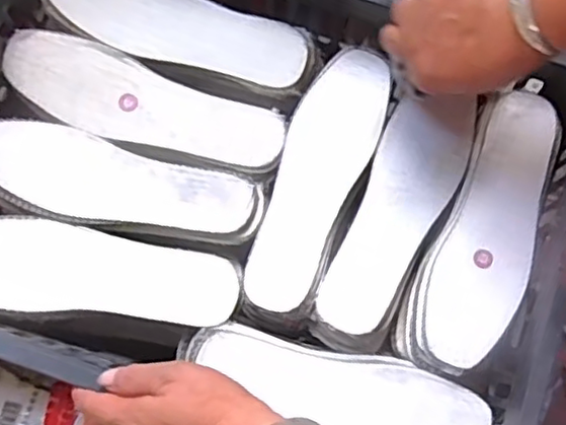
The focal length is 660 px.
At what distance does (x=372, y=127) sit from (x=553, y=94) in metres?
0.144

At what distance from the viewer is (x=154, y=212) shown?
53.5 cm

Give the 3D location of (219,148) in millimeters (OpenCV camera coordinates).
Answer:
(-52, -52, 551)

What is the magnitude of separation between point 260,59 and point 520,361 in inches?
12.48

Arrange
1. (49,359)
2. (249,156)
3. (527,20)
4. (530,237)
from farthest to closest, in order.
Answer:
1. (249,156)
2. (530,237)
3. (49,359)
4. (527,20)

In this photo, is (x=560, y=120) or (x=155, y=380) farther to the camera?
(x=560, y=120)

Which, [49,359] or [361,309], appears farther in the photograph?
[361,309]

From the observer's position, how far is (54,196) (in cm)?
53.7

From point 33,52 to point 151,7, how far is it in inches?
4.04

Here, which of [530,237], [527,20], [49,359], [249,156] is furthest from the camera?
[249,156]

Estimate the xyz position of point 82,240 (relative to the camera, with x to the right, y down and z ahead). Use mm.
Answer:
(-159, 23, 533)

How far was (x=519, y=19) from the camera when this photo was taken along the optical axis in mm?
390

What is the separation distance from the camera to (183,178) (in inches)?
21.32

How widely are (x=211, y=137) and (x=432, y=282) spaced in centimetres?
21.6

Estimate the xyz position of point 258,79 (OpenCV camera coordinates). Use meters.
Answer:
(-0.020, -0.111, 0.561)

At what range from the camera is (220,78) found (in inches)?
22.44

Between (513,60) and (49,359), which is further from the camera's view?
(49,359)

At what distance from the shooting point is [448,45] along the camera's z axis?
422 millimetres

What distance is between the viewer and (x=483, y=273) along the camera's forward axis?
19.46 inches

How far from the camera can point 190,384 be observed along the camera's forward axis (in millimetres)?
395

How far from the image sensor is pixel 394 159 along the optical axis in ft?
1.767

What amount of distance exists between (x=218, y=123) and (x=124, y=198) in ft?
0.324
